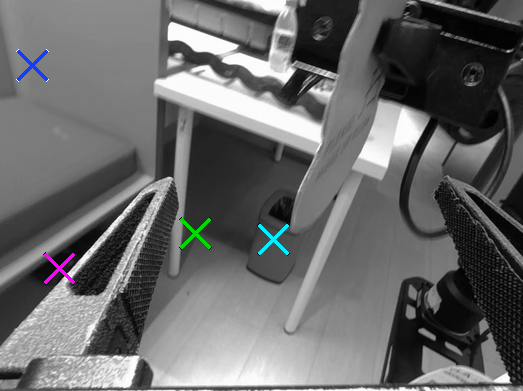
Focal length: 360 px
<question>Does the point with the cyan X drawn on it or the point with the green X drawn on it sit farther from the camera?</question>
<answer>the point with the green X drawn on it</answer>
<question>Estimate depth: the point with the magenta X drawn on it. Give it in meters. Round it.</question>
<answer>1.08 m</answer>
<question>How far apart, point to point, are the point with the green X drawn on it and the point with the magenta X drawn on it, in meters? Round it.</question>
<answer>0.53 m</answer>
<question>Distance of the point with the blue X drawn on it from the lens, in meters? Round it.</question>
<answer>1.01 m</answer>
